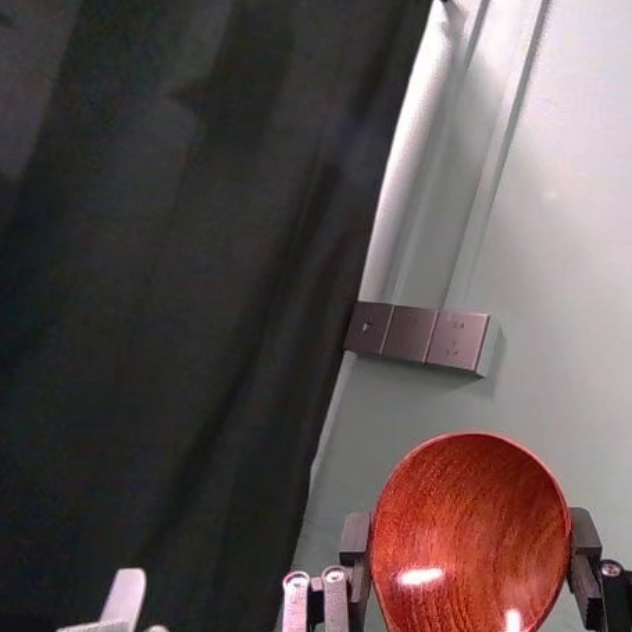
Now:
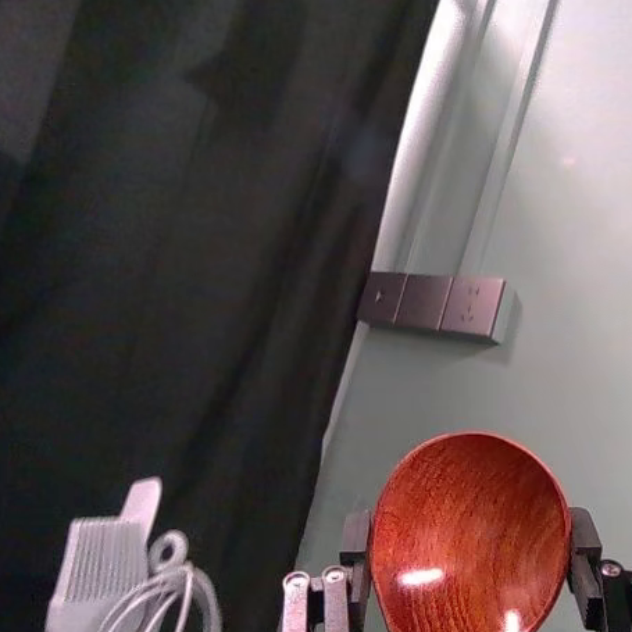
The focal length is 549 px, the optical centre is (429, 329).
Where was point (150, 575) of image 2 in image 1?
out of view
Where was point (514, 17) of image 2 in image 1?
[499, 45]
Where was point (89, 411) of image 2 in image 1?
[77, 449]
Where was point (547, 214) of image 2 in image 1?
[531, 248]
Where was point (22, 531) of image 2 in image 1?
[10, 571]
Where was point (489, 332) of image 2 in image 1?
[474, 366]
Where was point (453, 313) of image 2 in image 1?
[438, 346]
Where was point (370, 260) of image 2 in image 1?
[357, 289]
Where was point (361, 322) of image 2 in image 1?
[349, 352]
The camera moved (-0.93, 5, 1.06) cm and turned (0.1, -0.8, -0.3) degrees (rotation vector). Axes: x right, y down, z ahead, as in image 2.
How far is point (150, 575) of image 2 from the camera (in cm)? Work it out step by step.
In image 1: out of view, so can't triangulate
Estimated depth ≈ 24.2 cm
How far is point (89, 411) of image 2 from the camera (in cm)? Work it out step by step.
In image 1: (77, 449)
Lens distortion: small
Without the rotation = (77, 449) rotated by (-0.1, 0.8, 0.3) degrees = (87, 447)
Shift in y = 447 − 411 = 36 px
Pixels from centre = 447 − 329 = 118 px
Depth = (focal length × move down − pixels from centre × move ahead) / shift = (549 × 5 − 118 × 1.06) / 36 = (2745 − 125.08) / 36 = 2619.92 / 36 = 72.8 cm
